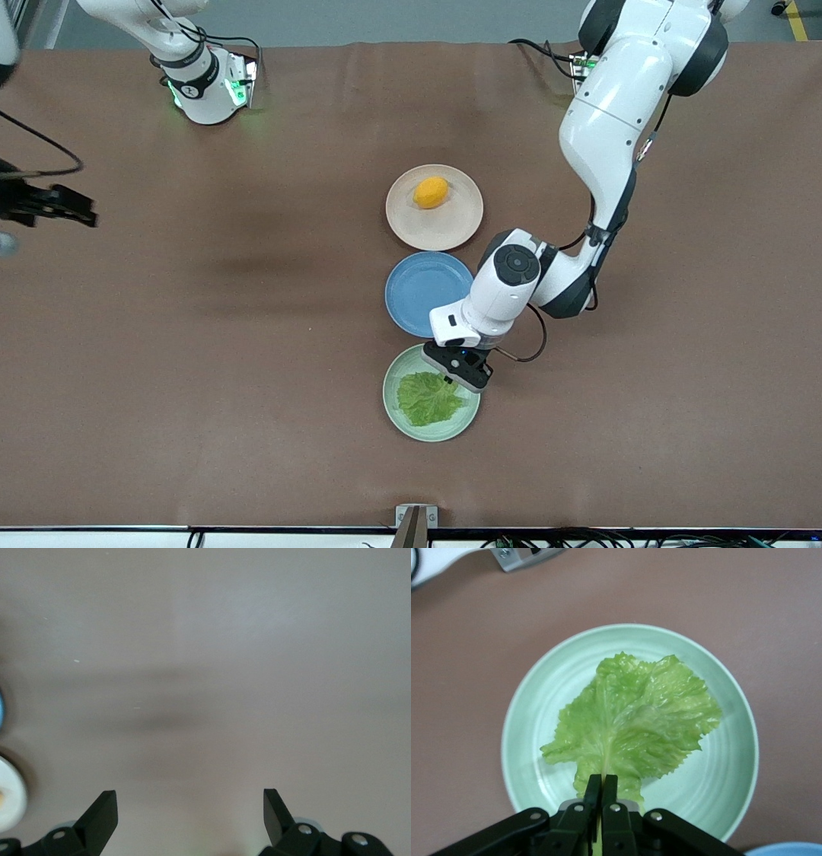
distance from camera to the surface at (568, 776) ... 20 centimeters
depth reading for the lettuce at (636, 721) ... 18 centimeters
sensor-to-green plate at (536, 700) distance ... 21 centimeters
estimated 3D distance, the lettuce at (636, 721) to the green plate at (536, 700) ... 9 centimeters
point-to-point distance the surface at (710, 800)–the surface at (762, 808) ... 5 centimeters
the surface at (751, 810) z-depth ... 20 centimeters
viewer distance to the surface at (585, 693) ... 20 centimeters
